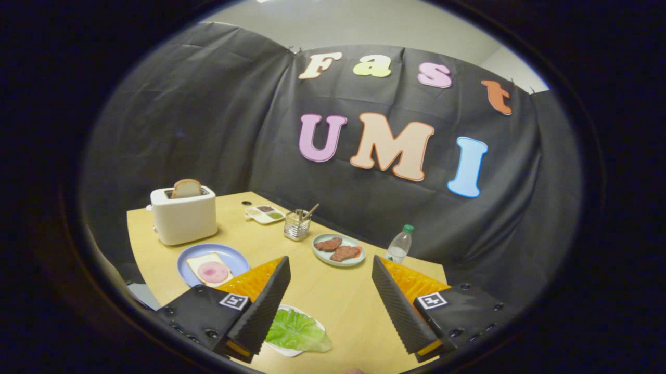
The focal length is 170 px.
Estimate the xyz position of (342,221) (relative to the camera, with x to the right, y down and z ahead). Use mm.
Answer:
(25, 168, 902)

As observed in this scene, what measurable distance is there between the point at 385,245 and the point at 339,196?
1.250 ft

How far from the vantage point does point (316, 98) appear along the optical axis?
2.916ft

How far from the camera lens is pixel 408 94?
66.8 centimetres

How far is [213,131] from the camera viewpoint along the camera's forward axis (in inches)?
29.71

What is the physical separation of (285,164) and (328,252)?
27.13 inches

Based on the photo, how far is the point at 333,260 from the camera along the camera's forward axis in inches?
21.10

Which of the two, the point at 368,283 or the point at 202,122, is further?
the point at 202,122

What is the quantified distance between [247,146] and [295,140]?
14.81 inches

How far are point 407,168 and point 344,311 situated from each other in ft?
2.264

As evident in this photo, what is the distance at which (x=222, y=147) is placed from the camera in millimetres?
861

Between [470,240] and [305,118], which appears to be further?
[305,118]

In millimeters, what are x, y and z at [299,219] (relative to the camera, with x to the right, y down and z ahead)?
(-132, 104, 586)

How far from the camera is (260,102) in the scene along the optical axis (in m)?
0.978

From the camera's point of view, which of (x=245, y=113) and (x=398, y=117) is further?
(x=245, y=113)

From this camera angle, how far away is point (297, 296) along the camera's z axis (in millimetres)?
357

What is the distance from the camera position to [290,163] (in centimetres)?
100.8
